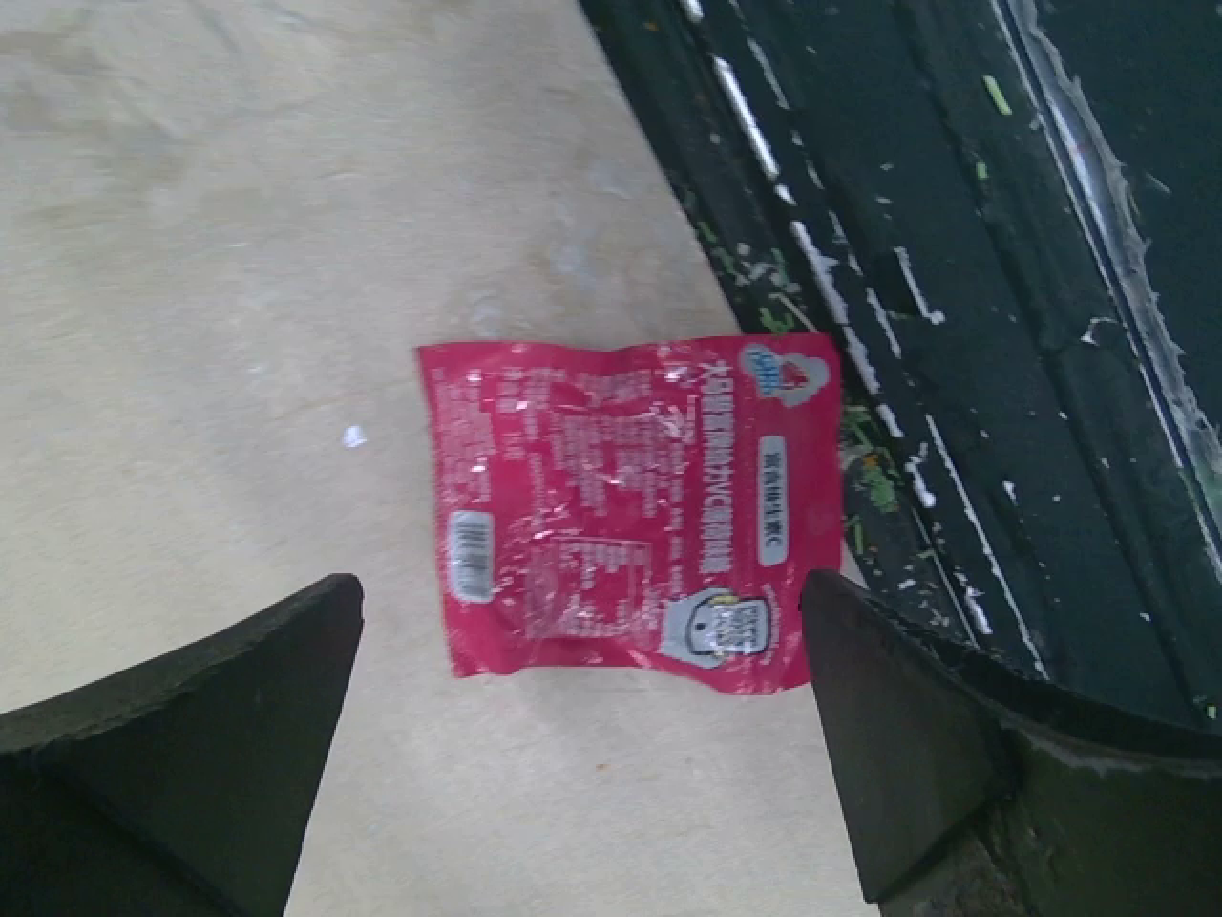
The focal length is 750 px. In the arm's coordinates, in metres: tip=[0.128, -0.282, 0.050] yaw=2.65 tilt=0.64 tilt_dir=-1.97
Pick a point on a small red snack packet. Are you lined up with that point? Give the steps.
Small red snack packet: at (638, 497)
Where the gripper would land if lowered vertically: (593, 542)
Error right in the image ≈ 0.011 m
Error up in the image ≈ 0.011 m
Image right, in the arm's axes = (cos(yaw), sin(yaw)) = (cos(2.65), sin(2.65)) = (-0.882, 0.472)
Image up, in the arm's axes = (-sin(yaw), cos(yaw)) = (-0.472, -0.882)
Move = error right × image right + error up × image up = 0.011 × (-0.882, 0.472) + 0.011 × (-0.472, -0.882) = (-0.015, -0.005) m
Target = tip + move = (0.128, -0.282) + (-0.015, -0.005) = (0.113, -0.287) m
Length of the move = √((-0.015)² + (-0.005)²) = 0.016 m
Lined up (within 0.02 m)? 0.016 < 0.02, so yes
